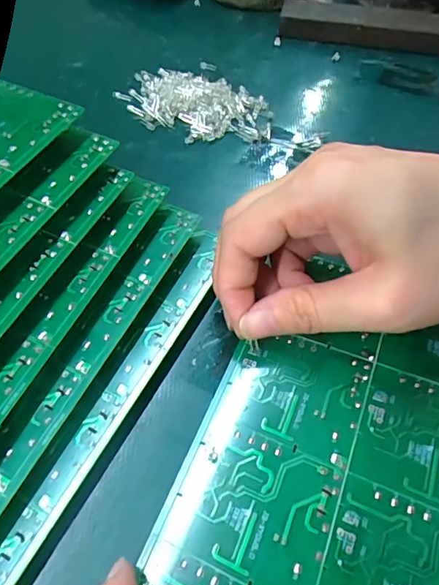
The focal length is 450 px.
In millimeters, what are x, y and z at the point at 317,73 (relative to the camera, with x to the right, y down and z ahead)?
(67, -151, 307)

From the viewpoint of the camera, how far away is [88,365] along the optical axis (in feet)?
0.560

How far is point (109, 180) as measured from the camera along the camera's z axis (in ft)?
0.637

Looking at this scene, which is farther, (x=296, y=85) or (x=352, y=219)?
(x=296, y=85)

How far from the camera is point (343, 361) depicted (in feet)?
0.621

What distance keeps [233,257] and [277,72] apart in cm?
19.3

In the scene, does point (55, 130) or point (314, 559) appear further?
point (55, 130)

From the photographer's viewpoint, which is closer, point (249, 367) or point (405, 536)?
point (405, 536)

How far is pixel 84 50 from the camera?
312 millimetres

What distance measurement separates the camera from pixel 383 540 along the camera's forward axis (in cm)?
15.2

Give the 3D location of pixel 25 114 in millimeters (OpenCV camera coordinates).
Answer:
(-82, -76, 185)

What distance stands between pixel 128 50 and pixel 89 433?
0.889 ft

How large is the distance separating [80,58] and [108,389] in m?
0.248

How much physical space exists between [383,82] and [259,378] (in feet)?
0.773

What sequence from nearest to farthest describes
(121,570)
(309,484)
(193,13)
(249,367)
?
(121,570) → (309,484) → (249,367) → (193,13)

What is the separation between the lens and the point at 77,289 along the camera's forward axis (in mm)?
176

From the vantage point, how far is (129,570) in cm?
13.9

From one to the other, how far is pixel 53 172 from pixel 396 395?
0.536 feet

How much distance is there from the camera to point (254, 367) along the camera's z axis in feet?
0.622

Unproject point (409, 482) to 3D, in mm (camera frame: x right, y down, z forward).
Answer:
(65, 65, 163)

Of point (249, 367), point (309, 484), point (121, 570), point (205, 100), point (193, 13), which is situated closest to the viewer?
point (121, 570)

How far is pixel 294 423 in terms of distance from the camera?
0.175m

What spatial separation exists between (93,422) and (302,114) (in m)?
0.222
